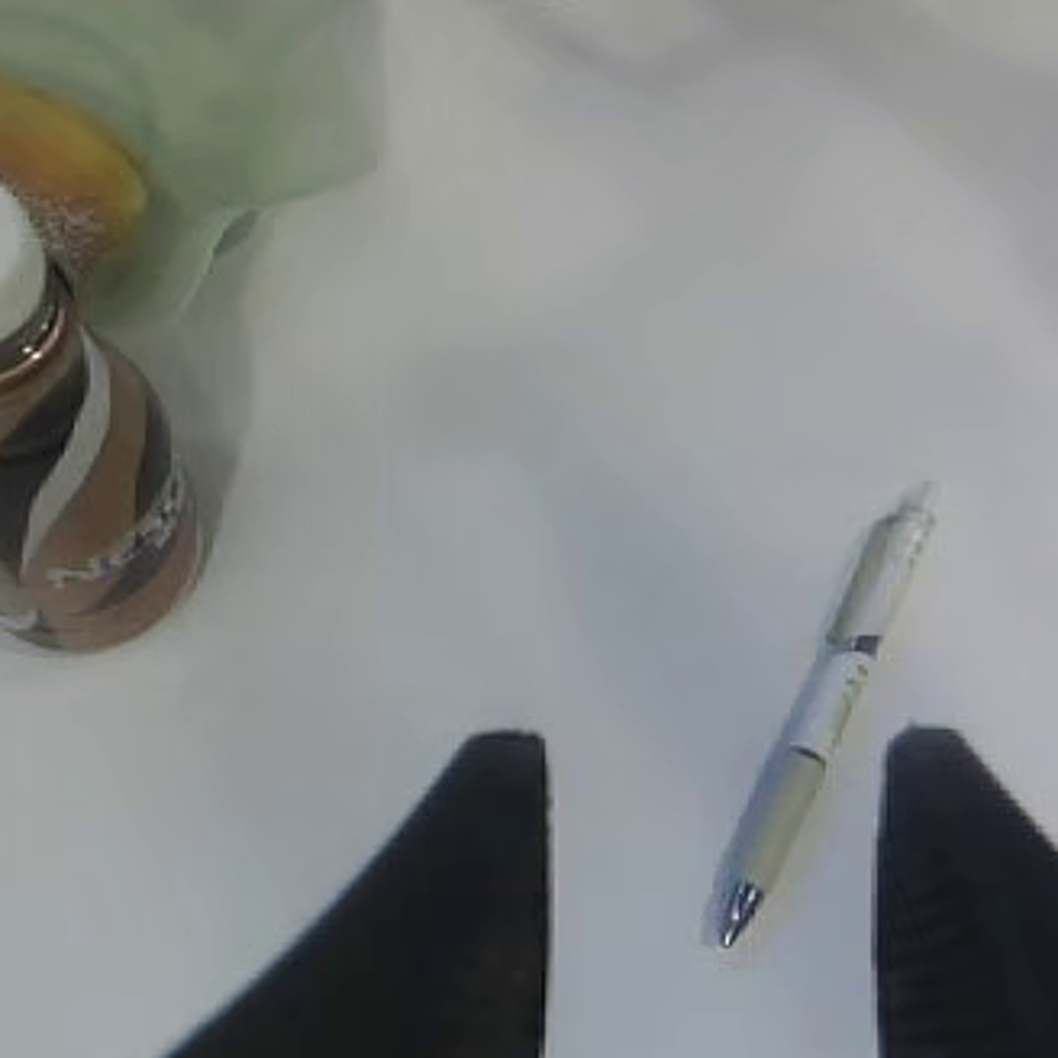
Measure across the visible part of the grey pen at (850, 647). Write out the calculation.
Real span ~ 14.9 cm
Endpoints: (720, 941), (923, 484)
Span in pixels = sqrt((923 - 720)**2 + (941 - 484)**2) = 500 px
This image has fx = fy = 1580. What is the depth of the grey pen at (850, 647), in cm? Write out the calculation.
Depth = focal length * real span / span in pixels = 1580 * 14.9 / 500 = 47.1 cm
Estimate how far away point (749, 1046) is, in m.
0.41
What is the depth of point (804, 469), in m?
0.48
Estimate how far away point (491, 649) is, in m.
0.44
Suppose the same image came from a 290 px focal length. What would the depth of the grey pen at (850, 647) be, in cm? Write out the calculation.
Depth = focal length * real span / span in pixels = 290 * 14.9 / 500 = 8.6 cm
